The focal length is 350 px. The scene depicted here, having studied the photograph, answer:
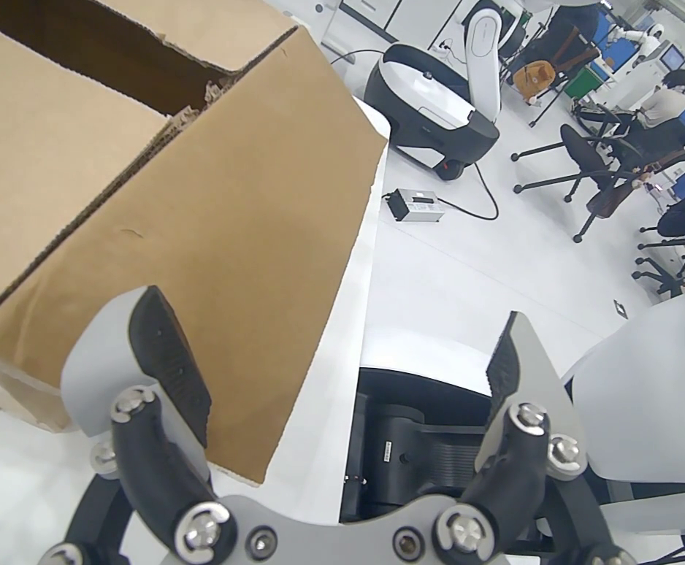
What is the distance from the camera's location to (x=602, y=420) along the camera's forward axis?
394mm

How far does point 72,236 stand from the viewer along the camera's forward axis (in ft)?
0.38

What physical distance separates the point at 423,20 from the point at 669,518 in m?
3.21

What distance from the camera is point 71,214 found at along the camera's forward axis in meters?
0.12

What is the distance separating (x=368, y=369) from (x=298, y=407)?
1.534 feet

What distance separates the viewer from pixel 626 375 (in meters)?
0.37

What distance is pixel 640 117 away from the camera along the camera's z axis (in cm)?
367.1

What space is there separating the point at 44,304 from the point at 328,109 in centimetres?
22.8

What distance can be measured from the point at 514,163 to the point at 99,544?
3174 mm

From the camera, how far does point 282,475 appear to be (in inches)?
9.89

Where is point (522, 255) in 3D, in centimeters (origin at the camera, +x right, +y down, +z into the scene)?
(107.5, -16.3, 210.1)

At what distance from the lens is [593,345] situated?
2014 millimetres

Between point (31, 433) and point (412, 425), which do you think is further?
point (412, 425)

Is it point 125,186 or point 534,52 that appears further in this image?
point 534,52

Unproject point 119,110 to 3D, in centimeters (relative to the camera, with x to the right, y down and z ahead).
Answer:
(-9.3, -7.1, 14.2)

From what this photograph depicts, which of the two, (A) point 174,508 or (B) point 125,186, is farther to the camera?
(B) point 125,186

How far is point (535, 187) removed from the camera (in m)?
2.72

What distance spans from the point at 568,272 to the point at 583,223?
0.85 m

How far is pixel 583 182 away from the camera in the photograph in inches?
126.01

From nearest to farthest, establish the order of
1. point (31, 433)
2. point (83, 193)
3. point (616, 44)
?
1. point (83, 193)
2. point (31, 433)
3. point (616, 44)

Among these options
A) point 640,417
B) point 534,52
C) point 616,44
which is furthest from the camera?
point 616,44

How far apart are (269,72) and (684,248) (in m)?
4.90

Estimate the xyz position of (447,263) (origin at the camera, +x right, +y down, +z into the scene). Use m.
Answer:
(0.505, -0.089, 1.695)
